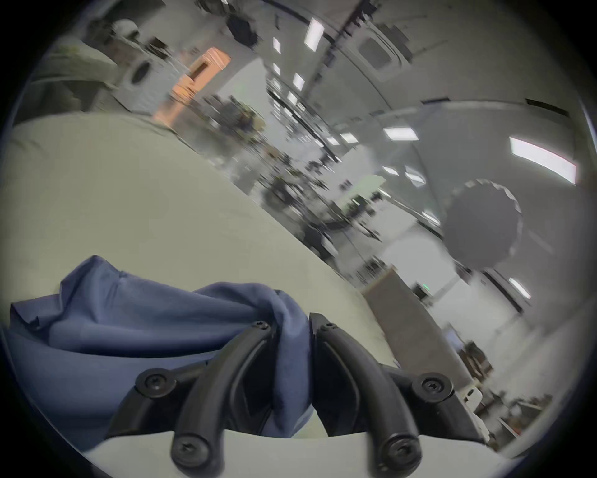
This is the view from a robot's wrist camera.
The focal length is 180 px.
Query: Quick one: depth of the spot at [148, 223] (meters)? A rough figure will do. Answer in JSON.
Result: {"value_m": 0.28}
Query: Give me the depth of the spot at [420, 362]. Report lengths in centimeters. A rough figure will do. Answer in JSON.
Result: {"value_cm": 74}
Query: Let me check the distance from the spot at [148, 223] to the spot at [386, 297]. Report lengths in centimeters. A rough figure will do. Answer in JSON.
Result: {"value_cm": 147}
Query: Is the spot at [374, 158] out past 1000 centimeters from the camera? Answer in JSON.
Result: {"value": false}
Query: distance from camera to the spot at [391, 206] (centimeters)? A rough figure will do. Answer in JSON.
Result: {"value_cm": 338}
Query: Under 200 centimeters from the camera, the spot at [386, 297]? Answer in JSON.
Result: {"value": true}
